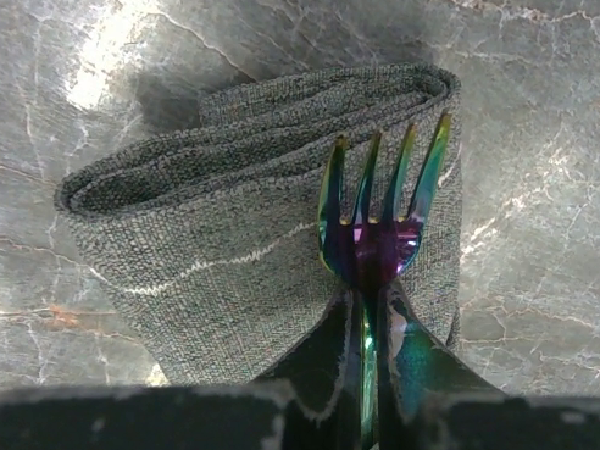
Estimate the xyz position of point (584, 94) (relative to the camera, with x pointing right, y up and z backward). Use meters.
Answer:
(0.080, 0.037, -0.138)

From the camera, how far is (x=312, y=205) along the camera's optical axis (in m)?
0.13

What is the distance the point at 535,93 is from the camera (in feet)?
0.45

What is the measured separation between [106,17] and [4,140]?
42 millimetres

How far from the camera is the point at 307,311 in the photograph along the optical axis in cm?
14.0

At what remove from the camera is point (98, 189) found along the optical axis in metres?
0.13

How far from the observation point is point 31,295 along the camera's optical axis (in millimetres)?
169

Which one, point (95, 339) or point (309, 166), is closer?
point (309, 166)

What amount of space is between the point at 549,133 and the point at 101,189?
0.12 metres

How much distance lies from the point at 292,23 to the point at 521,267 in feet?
0.37

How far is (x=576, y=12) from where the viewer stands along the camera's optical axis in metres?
0.12

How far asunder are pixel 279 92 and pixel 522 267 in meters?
0.10

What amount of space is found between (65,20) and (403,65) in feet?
0.25

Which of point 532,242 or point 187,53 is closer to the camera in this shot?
point 187,53

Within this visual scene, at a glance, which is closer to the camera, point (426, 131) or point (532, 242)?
point (426, 131)

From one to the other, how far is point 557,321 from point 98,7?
181mm

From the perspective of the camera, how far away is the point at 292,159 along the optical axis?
122 millimetres

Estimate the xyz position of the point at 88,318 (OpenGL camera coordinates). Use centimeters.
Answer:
(-6.5, -2.9, -17.6)

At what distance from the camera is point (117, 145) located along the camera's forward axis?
0.14 metres

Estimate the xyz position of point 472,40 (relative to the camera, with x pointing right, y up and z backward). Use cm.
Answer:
(4.4, 4.7, -12.8)

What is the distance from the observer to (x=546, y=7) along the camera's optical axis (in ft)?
0.41
